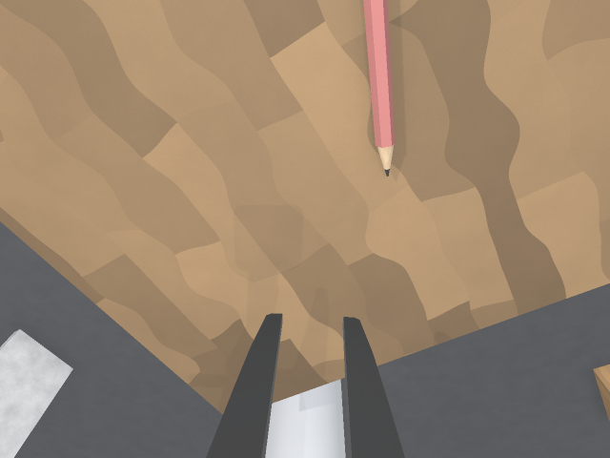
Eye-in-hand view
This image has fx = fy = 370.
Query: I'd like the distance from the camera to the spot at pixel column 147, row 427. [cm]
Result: 163.1 cm
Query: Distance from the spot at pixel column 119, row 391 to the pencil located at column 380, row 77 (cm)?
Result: 171.0 cm
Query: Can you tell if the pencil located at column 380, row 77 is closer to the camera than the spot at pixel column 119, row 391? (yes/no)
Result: yes
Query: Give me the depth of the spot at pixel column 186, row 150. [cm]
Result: 19.5 cm
